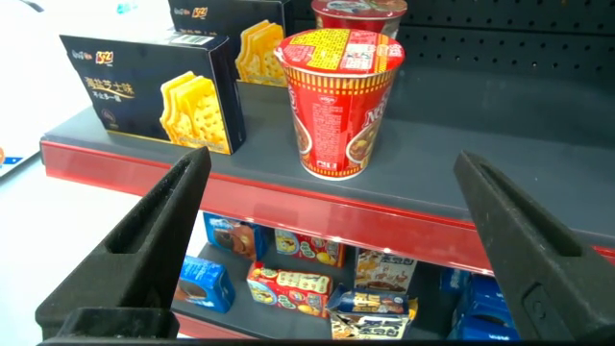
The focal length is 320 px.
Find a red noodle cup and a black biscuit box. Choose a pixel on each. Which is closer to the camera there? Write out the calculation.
Red noodle cup: at (340, 61), depth ≈ 20.7 cm
Black biscuit box: at (157, 77), depth ≈ 26.1 cm
Depths: 20.7 < 26.1
Answer: red noodle cup
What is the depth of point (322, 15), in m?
0.291
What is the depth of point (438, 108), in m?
0.352
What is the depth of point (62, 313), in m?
0.062
